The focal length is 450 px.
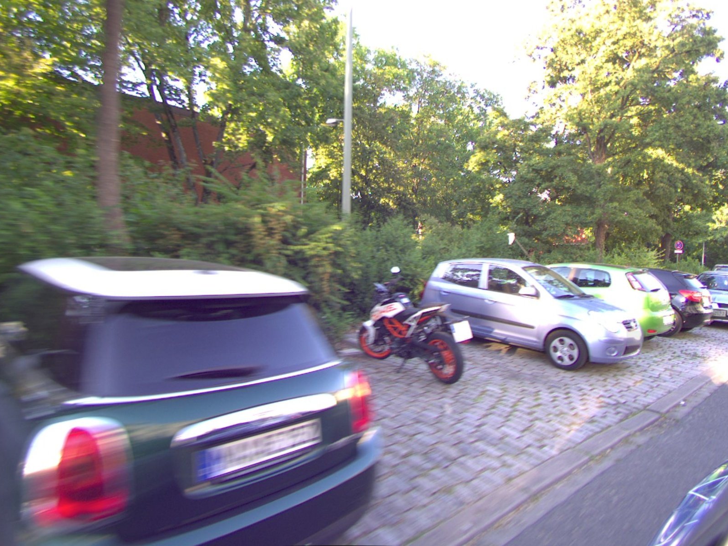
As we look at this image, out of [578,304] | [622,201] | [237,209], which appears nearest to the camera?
[237,209]

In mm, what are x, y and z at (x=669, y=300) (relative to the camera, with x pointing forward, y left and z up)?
(8700, -5657, -488)

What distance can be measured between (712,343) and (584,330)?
15.7 feet

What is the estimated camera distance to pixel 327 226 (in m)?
6.95

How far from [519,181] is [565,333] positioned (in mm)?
9723

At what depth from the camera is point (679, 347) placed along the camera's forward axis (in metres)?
8.56

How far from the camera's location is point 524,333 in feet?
23.4

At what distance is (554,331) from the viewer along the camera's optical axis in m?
6.98

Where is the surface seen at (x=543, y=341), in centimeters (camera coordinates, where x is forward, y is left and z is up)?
(690, -266, -98)

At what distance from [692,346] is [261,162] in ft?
28.0

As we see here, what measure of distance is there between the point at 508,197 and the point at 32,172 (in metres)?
15.0

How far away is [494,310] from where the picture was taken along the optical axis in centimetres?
743

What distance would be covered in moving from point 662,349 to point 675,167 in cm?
1304

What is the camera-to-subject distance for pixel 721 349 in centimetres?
883

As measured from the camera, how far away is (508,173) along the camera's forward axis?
15444 mm

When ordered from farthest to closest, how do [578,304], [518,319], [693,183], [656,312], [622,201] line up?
[693,183], [622,201], [656,312], [518,319], [578,304]

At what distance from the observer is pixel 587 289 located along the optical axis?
7.69m

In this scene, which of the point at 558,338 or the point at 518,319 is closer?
the point at 558,338

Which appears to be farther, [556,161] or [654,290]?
[556,161]

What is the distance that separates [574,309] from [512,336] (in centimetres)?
103

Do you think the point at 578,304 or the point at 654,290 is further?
the point at 654,290

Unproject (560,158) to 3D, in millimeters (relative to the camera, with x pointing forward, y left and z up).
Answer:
(15058, -6378, 3616)

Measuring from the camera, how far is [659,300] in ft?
27.4
